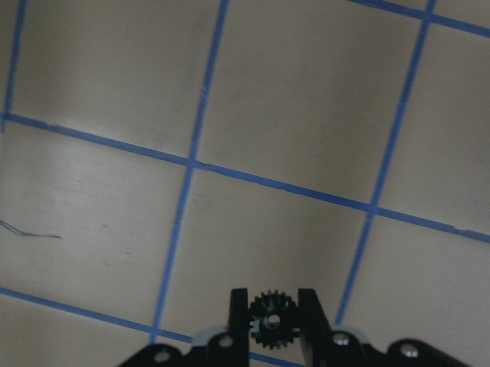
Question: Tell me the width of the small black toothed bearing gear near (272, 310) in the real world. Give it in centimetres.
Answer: Close to 1.7cm.

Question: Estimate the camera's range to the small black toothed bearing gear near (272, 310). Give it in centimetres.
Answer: That's 14.0cm.

